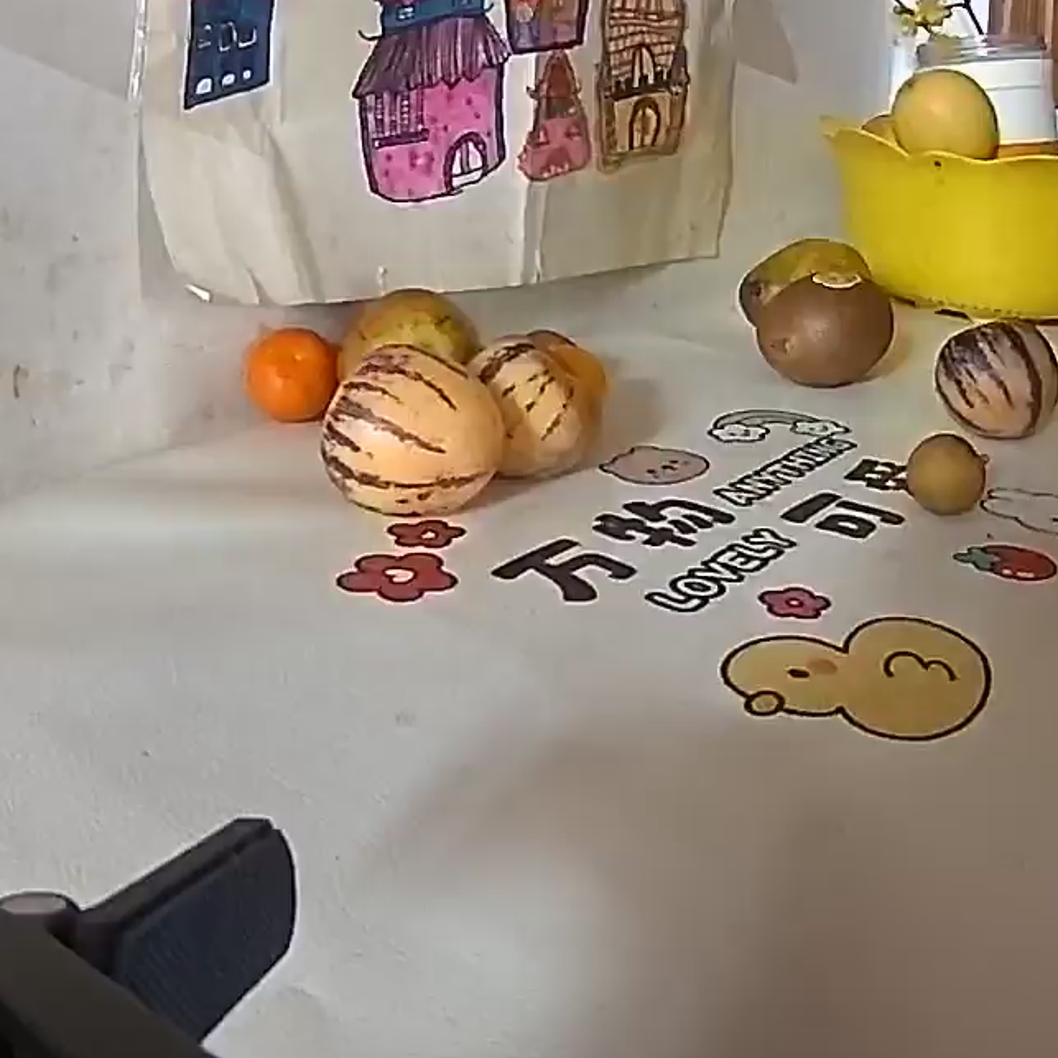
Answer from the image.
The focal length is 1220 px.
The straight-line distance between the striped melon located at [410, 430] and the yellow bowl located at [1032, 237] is 414 millimeters.
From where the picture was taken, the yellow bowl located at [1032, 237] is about 624 millimeters away.
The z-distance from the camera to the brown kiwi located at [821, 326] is 504 millimeters.
